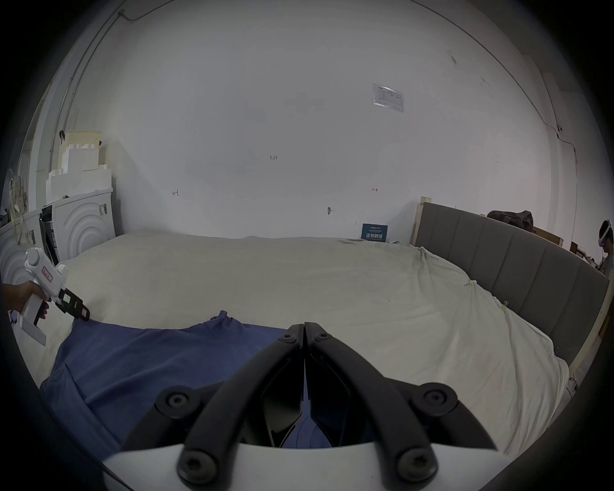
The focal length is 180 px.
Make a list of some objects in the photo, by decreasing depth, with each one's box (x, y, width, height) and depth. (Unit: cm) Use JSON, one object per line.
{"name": "dark blue sign card", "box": [361, 224, 27, 18], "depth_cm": 111.8}
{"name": "white paper notice", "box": [373, 83, 31, 30], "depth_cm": 82.6}

